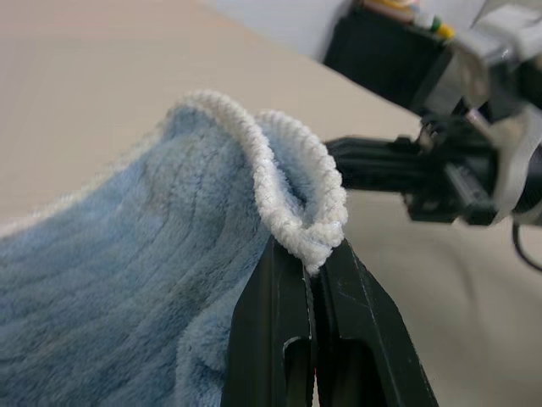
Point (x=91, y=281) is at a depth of 12.2 cm.
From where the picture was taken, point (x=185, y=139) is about 12.1 cm away.
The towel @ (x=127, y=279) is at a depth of 12.1 cm.
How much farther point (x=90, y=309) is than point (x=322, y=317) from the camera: 4.9 cm.
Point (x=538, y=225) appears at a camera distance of 19.6 cm.
